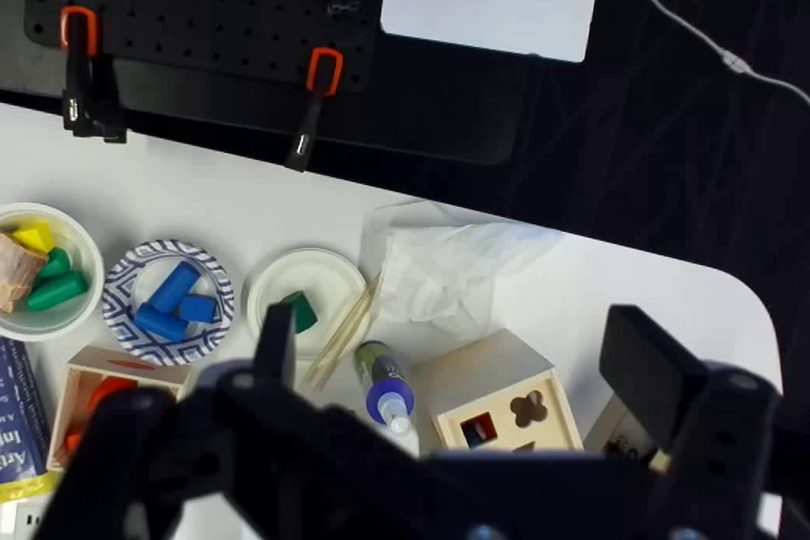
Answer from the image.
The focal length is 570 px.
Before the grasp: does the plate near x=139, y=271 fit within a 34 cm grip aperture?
Yes.
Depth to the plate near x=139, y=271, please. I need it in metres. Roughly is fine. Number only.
0.67
